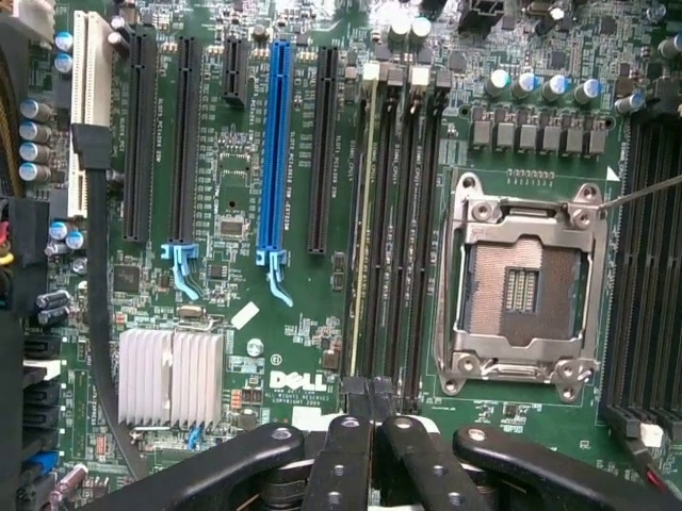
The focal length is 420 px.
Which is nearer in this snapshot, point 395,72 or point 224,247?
point 395,72

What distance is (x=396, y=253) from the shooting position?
0.192 m

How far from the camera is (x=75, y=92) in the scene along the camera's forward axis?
0.175 metres

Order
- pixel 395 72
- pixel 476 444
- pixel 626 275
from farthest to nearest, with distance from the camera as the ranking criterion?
pixel 626 275, pixel 395 72, pixel 476 444

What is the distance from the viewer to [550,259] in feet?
0.632

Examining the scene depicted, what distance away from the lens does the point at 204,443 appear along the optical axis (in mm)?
200

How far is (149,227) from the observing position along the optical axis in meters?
0.194

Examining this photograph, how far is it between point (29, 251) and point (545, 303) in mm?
231

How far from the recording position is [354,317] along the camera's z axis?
193 mm

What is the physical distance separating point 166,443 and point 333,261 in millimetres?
119

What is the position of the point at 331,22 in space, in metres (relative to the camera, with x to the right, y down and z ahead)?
(-0.004, -0.108, 0.189)

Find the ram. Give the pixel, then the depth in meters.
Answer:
(363, 214), 0.184 meters

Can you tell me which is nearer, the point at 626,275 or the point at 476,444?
the point at 476,444

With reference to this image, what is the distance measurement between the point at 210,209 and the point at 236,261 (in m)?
0.027

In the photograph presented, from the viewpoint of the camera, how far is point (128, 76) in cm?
19.0

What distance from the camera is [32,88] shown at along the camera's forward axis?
0.190 metres

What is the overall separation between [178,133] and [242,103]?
0.031 metres

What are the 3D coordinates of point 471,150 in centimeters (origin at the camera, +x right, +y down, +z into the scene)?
(6.1, -5.1, 19.3)
